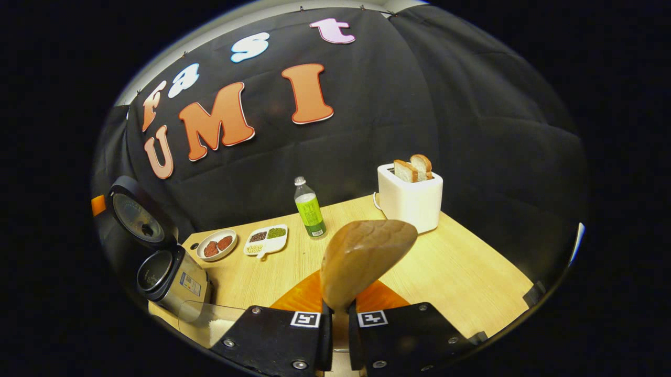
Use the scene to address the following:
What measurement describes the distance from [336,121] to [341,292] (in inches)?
24.14

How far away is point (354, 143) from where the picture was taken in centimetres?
61.3

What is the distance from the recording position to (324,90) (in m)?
0.51

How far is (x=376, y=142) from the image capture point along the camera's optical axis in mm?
621

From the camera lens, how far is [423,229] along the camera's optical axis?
358mm

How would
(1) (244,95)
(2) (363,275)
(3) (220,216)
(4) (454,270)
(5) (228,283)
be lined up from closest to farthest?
(2) (363,275) → (4) (454,270) → (5) (228,283) → (1) (244,95) → (3) (220,216)

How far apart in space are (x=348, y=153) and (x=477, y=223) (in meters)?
0.64

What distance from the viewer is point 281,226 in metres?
0.56

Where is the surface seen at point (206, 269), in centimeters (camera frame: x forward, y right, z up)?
(37.2, -44.2, -29.7)

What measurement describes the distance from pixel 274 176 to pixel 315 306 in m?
0.61

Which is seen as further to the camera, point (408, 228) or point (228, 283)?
point (228, 283)

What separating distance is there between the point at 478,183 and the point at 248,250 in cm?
87.4

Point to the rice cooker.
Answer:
(169, 277)

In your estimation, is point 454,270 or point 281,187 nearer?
point 454,270

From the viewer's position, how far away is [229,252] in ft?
1.51

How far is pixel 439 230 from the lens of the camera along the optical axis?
0.37 metres

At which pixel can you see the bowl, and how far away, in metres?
(367,262), 0.067 metres

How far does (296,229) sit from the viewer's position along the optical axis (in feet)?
1.80

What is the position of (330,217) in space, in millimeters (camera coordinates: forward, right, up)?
(572, -24, -100)
